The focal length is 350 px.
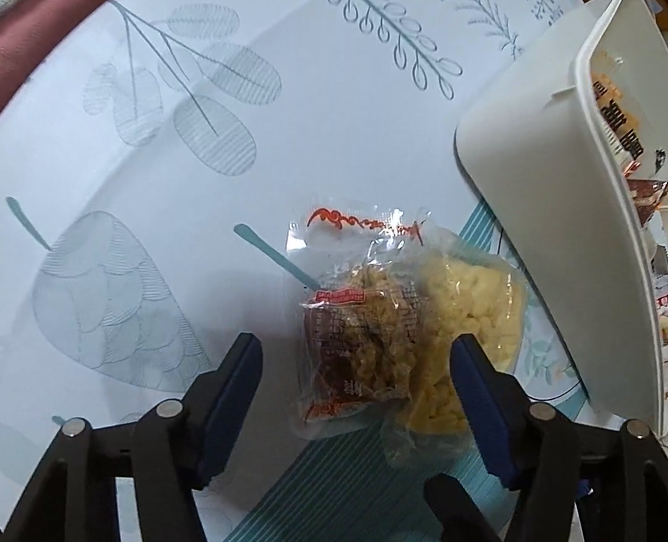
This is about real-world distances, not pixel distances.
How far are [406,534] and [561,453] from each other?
180 millimetres

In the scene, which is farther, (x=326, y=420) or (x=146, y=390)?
(x=326, y=420)

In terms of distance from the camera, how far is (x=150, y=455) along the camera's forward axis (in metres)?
0.060

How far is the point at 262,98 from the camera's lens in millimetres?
132

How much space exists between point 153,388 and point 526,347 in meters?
0.212

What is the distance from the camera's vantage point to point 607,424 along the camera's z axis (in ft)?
0.923

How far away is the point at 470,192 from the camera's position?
17.4cm

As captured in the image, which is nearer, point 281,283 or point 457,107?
point 281,283

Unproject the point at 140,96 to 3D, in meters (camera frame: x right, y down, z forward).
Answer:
(-0.079, -0.068, 0.114)

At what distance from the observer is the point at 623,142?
14.3 centimetres

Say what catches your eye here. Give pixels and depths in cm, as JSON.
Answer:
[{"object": "bin wall", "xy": [537, 218], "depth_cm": 15.0}, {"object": "white leaf-print cloth", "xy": [181, 91], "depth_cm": 12.0}, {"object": "yellow puffed snack", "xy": [468, 320], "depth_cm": 14.5}]

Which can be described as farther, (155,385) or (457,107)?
(457,107)

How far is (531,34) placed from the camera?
0.195 metres

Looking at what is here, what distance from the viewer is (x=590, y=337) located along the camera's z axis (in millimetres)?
181

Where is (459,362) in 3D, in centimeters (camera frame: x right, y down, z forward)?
(3.9, 2.9, 10.4)

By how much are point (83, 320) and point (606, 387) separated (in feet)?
1.082

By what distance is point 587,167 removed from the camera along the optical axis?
0.102 meters

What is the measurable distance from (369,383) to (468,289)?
59 mm
